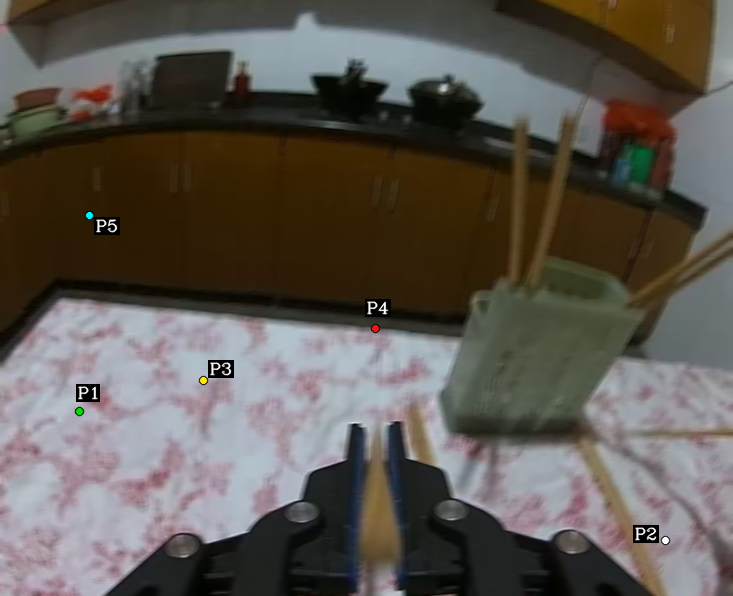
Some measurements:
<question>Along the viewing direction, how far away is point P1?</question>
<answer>approx. 25.7 centimeters</answer>
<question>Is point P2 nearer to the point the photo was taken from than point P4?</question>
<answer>yes</answer>
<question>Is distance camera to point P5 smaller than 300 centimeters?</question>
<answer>yes</answer>
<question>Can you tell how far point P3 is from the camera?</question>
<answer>approx. 32.4 centimeters</answer>
